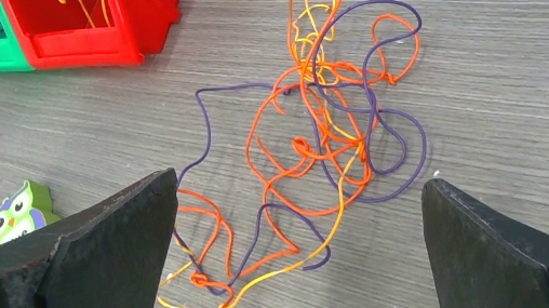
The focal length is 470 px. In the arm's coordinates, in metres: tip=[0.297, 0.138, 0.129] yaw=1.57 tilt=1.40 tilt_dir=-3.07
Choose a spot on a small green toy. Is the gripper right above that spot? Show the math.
Small green toy: pixel (22, 215)
Going straight down, the gripper lands at: (386, 265)
Error right in the picture ≈ -0.260 m
Error up in the picture ≈ 0.052 m
Picture right, in the arm's axes = (cos(yaw), sin(yaw)) = (cos(1.57), sin(1.57)) = (0.001, 1.000)
Picture up, in the arm's axes = (-sin(yaw), cos(yaw)) = (-1.000, 0.001)
Move = error right * picture right + error up * picture up = -0.260 * (0.001, 1.000) + 0.052 * (-1.000, 0.001) = (-0.052, -0.260) m
Target = tip + move = (0.297, 0.138) + (-0.052, -0.260) = (0.245, -0.122) m
Length of the move = sqrt((-0.052)^2 + (-0.260)^2) = 0.265 m
Lined up (within 0.02 m)? 0.265 >= 0.02, so no
